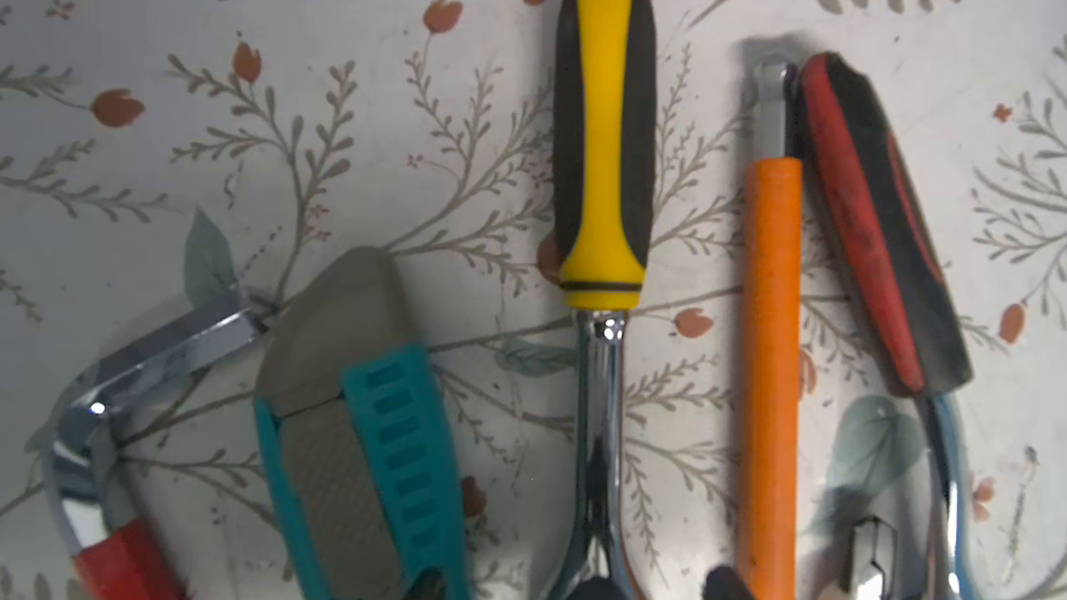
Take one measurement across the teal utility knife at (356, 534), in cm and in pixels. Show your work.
True size ≈ 3.2 cm
Edge pixels: (288, 550), (462, 512)
Apparent size = √((462 − 288)² + (550 − 512)²) = 178 px
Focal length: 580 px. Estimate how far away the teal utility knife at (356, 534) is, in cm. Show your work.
Distance from the camera = focal length × true size / apparent size = 580 × 3.2 / 178 = 10.4 cm
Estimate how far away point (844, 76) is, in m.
0.115
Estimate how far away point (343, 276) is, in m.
0.111
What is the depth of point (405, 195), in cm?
12.4
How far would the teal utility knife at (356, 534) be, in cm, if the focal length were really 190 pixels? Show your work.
Distance from the camera = focal length × true size / apparent size = 190 × 3.2 / 178 = 3.4 cm
